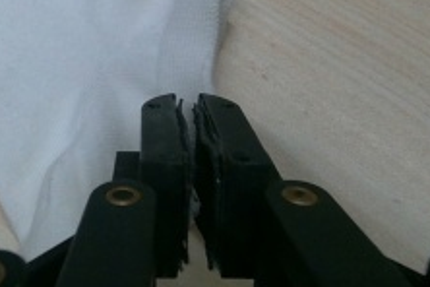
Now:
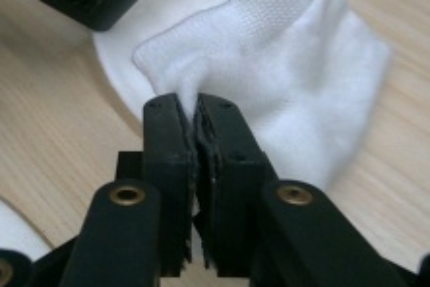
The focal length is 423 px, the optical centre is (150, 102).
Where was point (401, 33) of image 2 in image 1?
out of view
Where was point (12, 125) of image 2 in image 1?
out of view
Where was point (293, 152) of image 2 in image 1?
out of view
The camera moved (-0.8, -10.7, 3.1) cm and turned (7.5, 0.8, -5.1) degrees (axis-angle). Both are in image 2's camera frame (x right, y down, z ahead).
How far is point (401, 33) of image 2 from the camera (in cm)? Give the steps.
Same point in image 1: out of view, so can't triangulate
Depth by eye ≈ 16.6 cm
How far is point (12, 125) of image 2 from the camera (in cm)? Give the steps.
Same point in image 1: out of view, so can't triangulate
Depth by eye ≈ 15.8 cm
